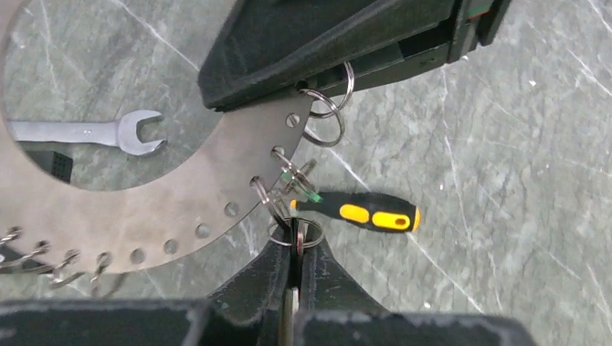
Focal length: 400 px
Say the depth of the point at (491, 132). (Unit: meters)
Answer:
The depth of the point at (491, 132) is 0.346 meters.
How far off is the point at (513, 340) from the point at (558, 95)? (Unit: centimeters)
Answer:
Measured in 3D, the distance from the point at (558, 95) to the point at (513, 340) is 39.6 centimeters.
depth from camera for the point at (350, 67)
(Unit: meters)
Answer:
The distance from the camera to the point at (350, 67) is 0.125 meters.
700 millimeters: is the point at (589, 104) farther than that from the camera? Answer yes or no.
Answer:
no
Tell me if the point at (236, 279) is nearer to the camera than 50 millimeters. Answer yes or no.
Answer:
no
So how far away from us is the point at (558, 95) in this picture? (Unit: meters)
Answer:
The point at (558, 95) lies at roughly 0.353 meters from the camera.
